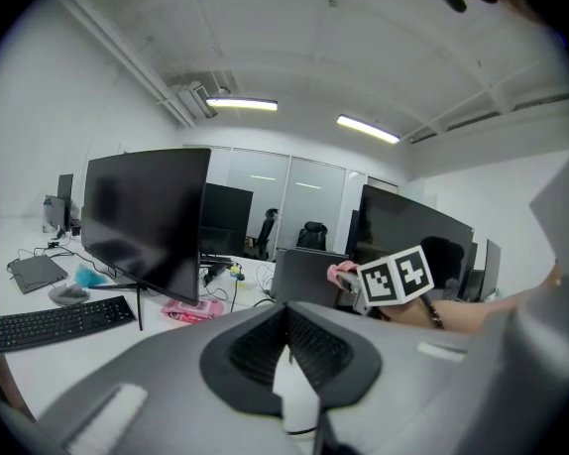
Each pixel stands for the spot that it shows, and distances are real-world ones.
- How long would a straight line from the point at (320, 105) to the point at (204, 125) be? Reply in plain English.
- About 2.48 m.
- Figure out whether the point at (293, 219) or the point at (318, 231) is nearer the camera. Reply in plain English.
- the point at (318, 231)
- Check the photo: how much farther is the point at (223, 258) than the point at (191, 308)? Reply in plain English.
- 0.46 m.
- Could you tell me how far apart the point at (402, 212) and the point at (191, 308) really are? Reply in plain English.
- Roughly 0.67 m in a straight line.
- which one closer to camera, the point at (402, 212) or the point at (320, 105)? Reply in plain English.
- The point at (402, 212) is nearer the lens.
